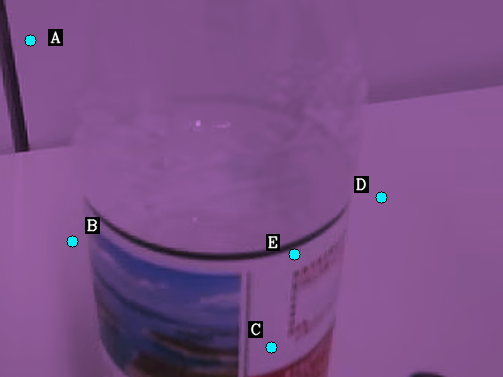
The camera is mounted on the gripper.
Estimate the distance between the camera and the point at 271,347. Approx. 16.0 cm
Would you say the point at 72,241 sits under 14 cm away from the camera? No
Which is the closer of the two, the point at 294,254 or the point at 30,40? The point at 294,254
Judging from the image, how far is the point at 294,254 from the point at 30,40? Approx. 27.7 cm
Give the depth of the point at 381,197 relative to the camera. Approx. 37.8 cm
